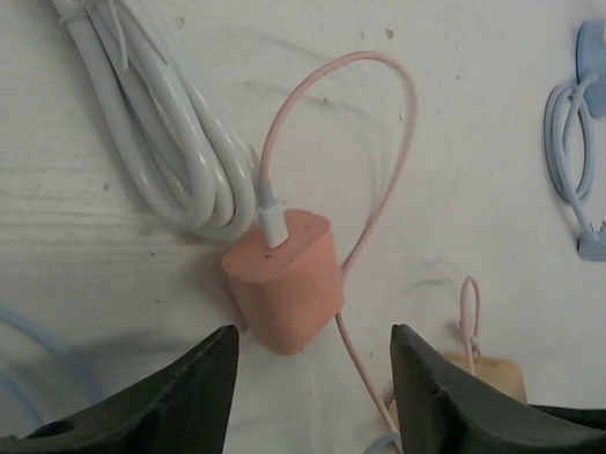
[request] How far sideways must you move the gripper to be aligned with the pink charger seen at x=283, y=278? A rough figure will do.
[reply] 1 cm to the left.
